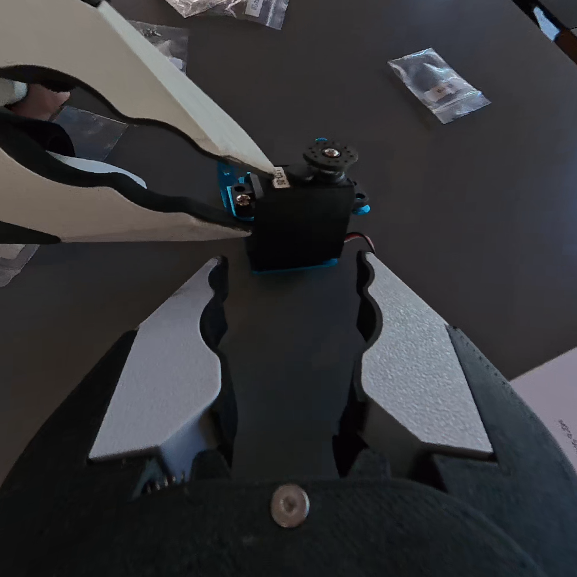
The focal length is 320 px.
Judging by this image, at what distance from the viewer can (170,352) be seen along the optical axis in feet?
0.278

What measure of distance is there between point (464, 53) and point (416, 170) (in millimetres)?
116

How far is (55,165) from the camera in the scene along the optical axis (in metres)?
0.105

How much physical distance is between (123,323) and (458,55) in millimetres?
280

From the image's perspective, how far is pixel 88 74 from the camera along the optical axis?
0.285 feet

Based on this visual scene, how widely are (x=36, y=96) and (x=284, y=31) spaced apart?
0.577 ft

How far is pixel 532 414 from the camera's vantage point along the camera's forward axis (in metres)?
0.067

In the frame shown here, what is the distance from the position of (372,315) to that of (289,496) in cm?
5.9

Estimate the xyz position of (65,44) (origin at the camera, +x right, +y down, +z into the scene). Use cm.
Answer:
(-5.8, -6.4, 8.3)

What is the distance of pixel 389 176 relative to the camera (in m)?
0.185

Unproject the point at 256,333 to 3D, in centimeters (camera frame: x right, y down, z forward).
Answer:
(-1.5, 2.1, 15.3)

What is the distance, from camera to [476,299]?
16.0 centimetres

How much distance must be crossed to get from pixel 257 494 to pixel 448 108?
0.240 meters

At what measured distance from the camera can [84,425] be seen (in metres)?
0.068

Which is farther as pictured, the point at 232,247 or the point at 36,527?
the point at 232,247

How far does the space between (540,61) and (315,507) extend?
0.314 metres

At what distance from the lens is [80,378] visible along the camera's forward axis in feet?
0.475

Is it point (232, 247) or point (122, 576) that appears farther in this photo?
point (232, 247)

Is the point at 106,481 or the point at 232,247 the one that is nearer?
the point at 106,481

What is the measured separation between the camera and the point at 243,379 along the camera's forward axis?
14.6cm

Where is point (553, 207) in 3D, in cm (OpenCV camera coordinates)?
(15.4, -4.7, 18.0)
